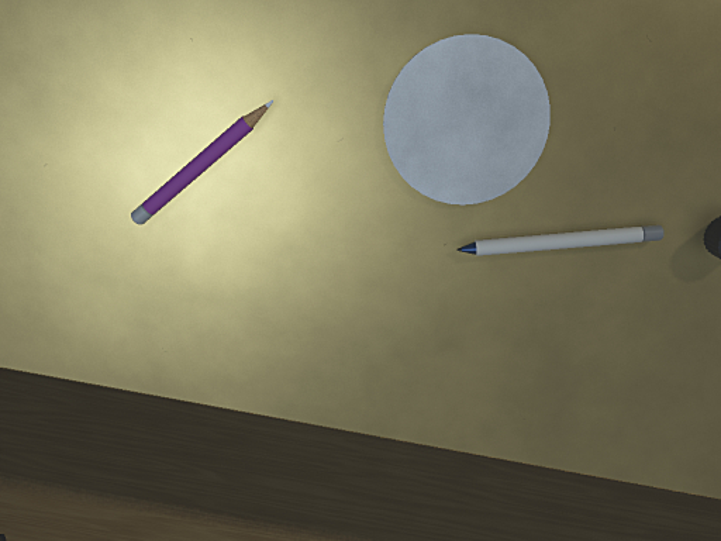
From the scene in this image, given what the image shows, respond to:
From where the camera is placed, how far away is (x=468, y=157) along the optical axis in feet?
1.200

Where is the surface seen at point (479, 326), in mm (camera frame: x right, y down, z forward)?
(80, 37, 406)

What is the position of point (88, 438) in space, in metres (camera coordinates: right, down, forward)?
(-0.359, 0.222, 0.795)

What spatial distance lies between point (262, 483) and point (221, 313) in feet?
1.472

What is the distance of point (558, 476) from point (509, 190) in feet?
2.271

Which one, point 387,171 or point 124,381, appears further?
point 124,381

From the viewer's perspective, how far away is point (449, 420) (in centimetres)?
43.1

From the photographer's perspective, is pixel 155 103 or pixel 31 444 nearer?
pixel 155 103

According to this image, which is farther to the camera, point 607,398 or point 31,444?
point 31,444

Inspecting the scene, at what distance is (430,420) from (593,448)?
0.121 meters

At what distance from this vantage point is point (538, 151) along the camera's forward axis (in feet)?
1.193

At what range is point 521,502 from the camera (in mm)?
850

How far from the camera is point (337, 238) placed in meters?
0.388

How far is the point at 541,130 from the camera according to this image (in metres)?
0.360

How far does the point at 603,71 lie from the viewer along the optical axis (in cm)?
35.2

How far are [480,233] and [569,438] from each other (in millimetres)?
169

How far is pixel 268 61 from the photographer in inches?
13.93

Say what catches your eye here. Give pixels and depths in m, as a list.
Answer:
- coaster [466,119]: 0.358 m
- pen [197,165]: 0.365 m
